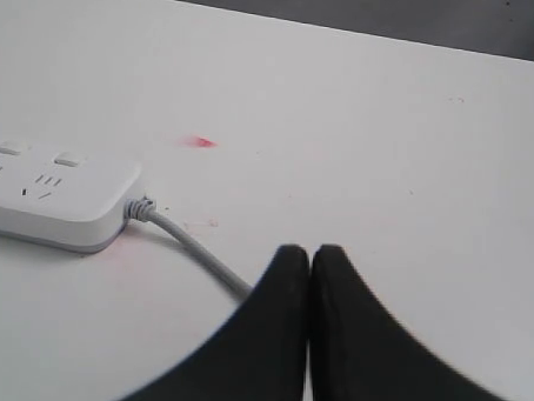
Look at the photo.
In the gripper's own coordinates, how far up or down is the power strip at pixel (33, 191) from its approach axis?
The gripper should go 7.5 cm down.
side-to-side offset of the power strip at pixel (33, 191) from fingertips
Looks like 16.7 cm to the left.
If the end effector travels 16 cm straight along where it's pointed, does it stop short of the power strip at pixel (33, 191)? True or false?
true
